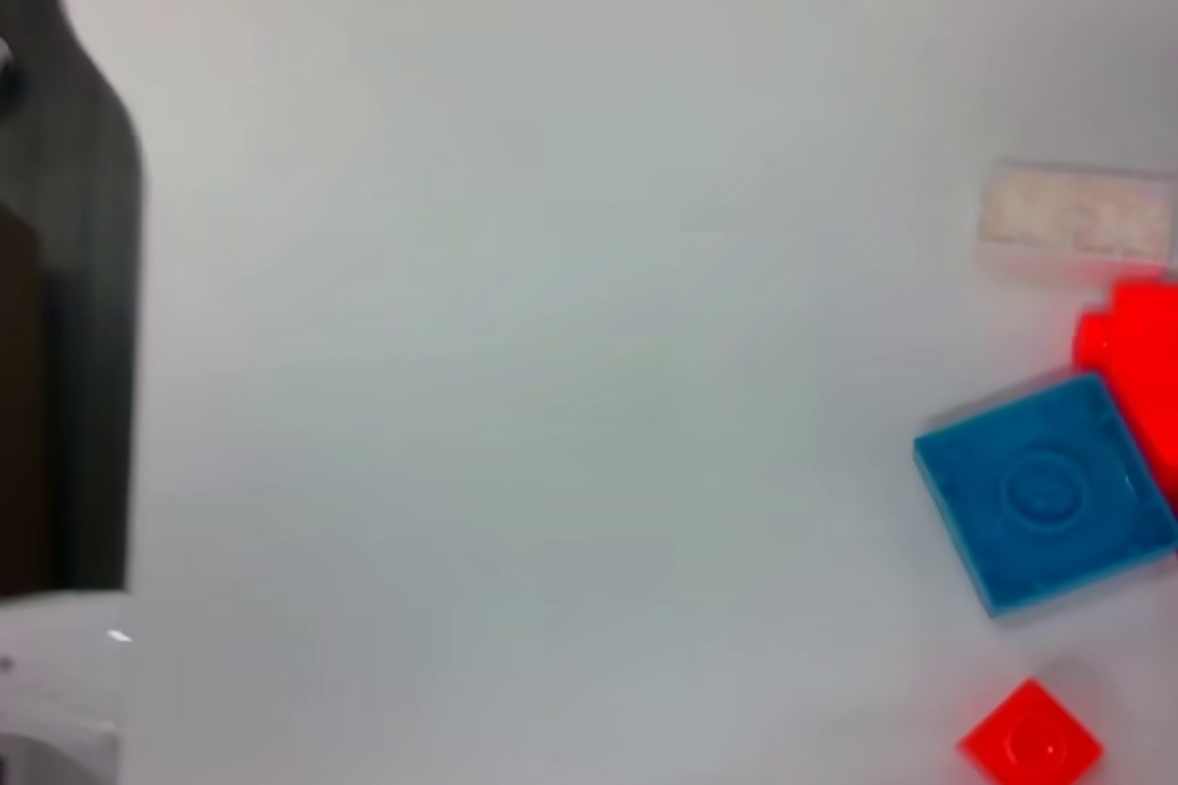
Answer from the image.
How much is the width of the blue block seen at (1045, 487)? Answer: 1.3 in
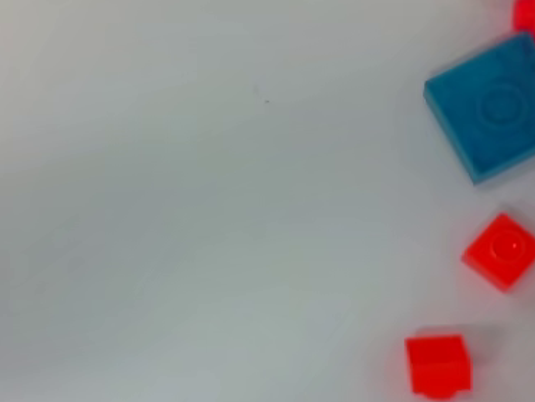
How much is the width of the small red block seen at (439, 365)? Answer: 0.6 in
